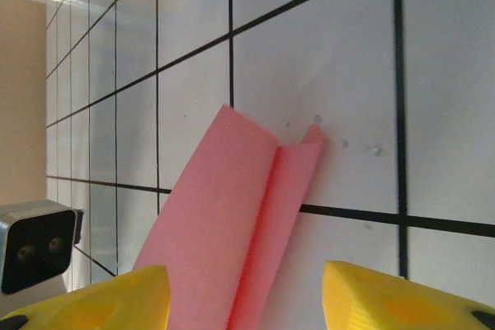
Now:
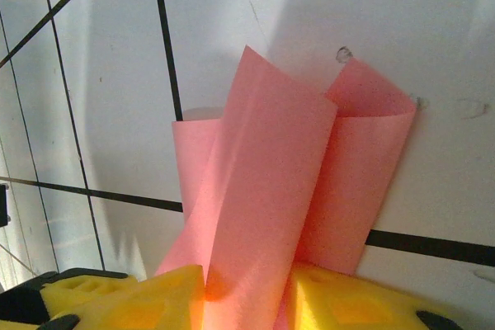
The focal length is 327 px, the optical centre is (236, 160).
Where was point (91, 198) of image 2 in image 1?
[160, 194]
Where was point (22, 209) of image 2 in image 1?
[95, 202]
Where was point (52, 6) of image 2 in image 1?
[159, 66]
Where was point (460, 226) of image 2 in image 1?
[359, 201]
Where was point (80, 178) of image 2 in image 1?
[154, 180]
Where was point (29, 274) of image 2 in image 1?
[86, 260]
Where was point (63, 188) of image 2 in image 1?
[137, 188]
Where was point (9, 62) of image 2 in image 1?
[114, 96]
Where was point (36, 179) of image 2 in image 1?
[115, 181]
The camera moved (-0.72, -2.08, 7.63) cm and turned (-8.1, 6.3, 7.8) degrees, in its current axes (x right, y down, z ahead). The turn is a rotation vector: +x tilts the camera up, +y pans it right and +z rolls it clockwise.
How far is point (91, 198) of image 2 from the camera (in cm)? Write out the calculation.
Same point in image 1: (160, 194)
Lens distortion: small
Corrected for the turn = (160, 194) rotated by (8.1, -6.3, -7.8) degrees = (124, 161)
Disparity in y = 161 - 198 = -37 px
Pixels from centre = 161 - 160 = 1 px
Depth = (focal length · move down - pixels from centre · move ahead) / disparity = (327 · (-2.08) - 1 · 7.63) / (-37) = (-680.16 - 7.63) / (-37) = -687.79 / (-37) = 18.6 cm
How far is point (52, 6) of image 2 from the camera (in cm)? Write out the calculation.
Same point in image 1: (159, 66)
Lens distortion: small
Corrected for the turn = (159, 66) rotated by (8.1, -6.3, -7.8) degrees = (98, 24)
Disparity in x = 98 - 52 = 46 px
Pixels from centre = 98 - 236 = -138 px
Depth = (focal length · move right - pixels from centre · move ahead) / disparity = (327 · (-0.72) - (-138) · 7.63) / 46 = (-235.44 - (-1052.94)) / 46 = 817.5 / 46 = 17.8 cm
